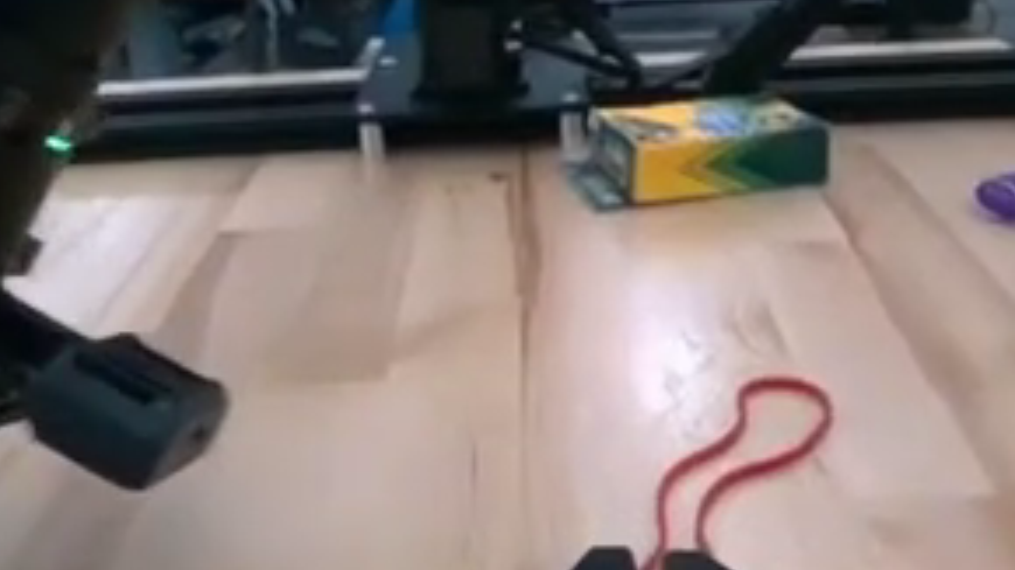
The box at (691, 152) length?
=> Approx. 0.119 m.
